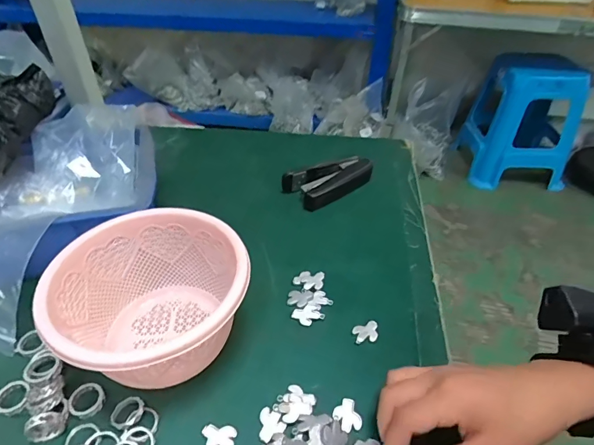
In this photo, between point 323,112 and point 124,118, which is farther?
point 323,112

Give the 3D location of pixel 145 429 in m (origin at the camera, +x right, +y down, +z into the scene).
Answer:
(-0.110, 0.151, 0.298)

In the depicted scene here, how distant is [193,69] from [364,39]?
2.811 ft

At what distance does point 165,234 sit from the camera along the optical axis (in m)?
0.370

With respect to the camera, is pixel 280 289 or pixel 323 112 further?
pixel 323 112

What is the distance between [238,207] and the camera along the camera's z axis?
524 millimetres

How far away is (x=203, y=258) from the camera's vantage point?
37.5cm

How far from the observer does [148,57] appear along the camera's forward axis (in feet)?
6.108

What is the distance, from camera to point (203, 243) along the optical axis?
36.4 cm

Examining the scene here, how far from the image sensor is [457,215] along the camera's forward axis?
1.702 m

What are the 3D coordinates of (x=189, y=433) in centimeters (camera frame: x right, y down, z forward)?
(-7.9, 15.5, 30.0)

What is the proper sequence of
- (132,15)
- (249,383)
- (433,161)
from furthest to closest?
(433,161)
(132,15)
(249,383)

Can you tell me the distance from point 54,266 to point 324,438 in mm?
237

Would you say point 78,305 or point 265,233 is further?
point 265,233

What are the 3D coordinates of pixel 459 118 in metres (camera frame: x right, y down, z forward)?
(1.045, -0.669, 2.626)

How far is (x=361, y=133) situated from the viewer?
1973 mm

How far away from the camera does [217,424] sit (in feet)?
0.999

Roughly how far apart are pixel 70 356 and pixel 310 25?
6.312 feet

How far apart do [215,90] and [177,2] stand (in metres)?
0.435

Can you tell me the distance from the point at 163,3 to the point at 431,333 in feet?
5.998

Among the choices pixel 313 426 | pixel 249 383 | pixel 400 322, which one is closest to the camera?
pixel 313 426

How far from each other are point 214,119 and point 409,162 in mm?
1693

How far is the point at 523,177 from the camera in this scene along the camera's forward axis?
190.8 cm
